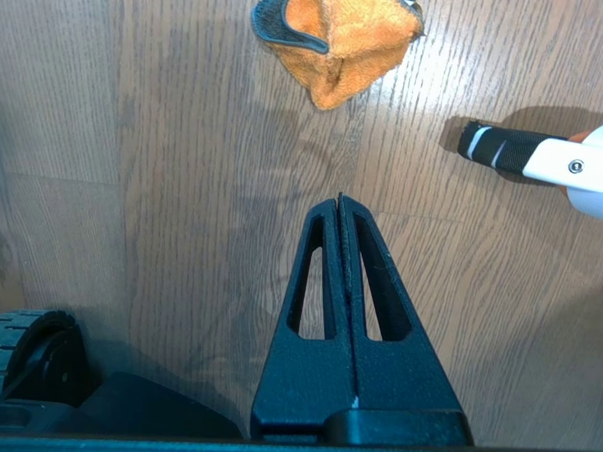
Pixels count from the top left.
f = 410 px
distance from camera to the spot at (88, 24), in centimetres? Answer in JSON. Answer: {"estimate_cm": 38.4}
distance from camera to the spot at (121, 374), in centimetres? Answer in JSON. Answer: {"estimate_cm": 52.5}
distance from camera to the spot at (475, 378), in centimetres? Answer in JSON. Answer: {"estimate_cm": 52.0}
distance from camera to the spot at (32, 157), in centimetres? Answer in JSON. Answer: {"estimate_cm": 43.3}
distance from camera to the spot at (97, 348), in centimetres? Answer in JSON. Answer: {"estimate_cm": 52.0}
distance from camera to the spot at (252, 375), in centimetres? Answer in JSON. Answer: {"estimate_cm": 52.2}
